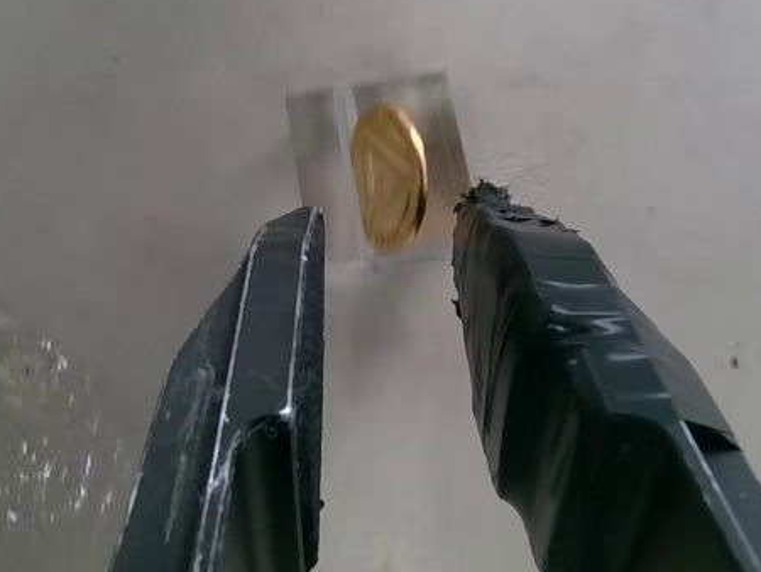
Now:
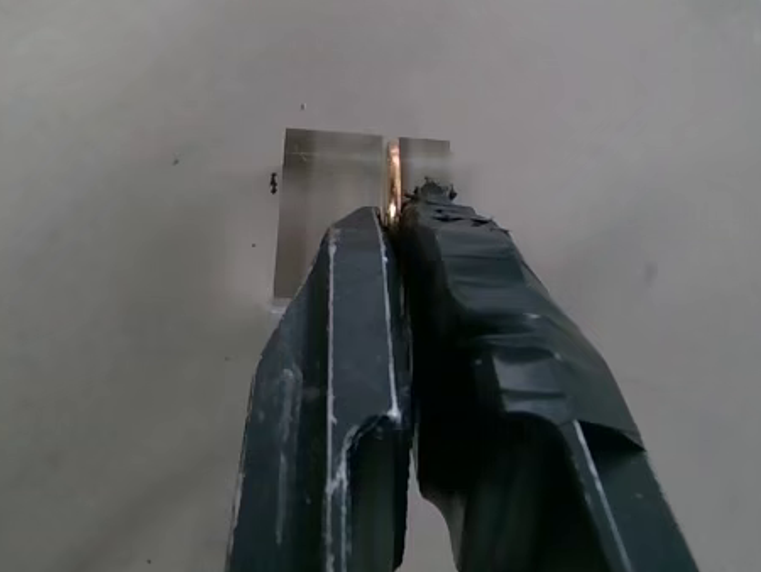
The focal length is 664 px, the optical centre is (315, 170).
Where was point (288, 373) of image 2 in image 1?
on the gripper
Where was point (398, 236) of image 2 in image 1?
on the gripper
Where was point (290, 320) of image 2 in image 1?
on the gripper
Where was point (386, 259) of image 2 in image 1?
on the gripper
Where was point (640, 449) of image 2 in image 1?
on the gripper
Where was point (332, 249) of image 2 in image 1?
on the gripper
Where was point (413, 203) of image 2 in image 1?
on the gripper
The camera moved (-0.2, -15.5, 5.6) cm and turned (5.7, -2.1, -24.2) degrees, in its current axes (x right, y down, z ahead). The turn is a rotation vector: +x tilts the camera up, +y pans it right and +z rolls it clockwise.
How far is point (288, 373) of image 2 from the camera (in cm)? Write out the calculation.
Same point in image 1: it moves with the camera, so can't triangulate
Estimated depth ~ 6.3 cm
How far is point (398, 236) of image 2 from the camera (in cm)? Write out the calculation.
Same point in image 1: it moves with the camera, so can't triangulate
Estimated depth ~ 8.7 cm
